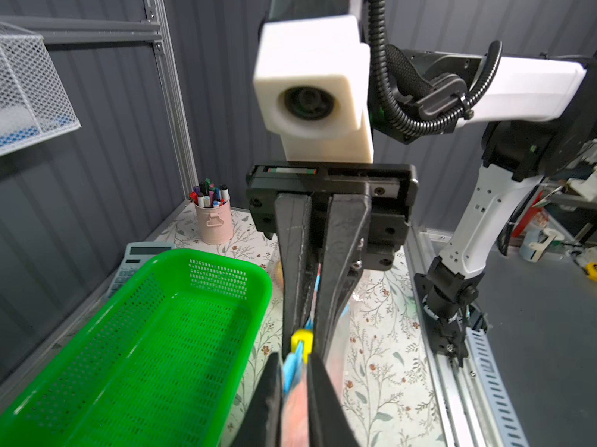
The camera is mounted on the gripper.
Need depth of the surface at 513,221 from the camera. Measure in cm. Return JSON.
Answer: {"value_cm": 40.6}
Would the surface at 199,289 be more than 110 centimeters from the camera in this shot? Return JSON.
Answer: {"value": false}
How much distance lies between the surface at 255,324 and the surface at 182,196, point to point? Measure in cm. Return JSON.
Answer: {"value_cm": 60.3}
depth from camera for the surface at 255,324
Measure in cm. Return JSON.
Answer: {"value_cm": 42.9}
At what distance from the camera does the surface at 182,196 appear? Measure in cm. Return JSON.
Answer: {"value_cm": 86.8}
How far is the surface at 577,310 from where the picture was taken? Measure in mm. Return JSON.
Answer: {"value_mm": 616}
